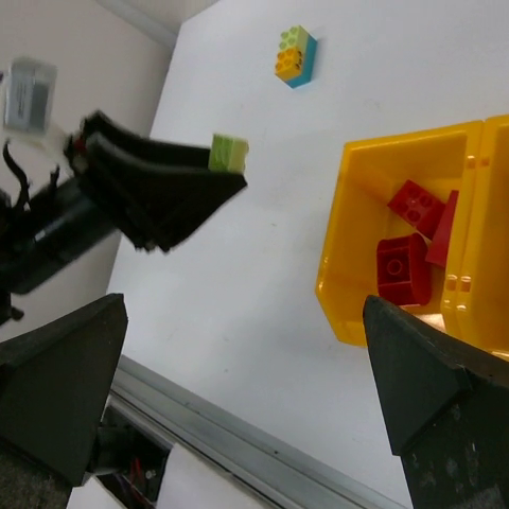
Input: Camera-to-pale green lego at (227, 151) range? In inches, please. Leave out the unit.
Output: 13.0
Input: Does the pale green lego at (227, 151) stretch wider than 0.5 in?
Output: yep
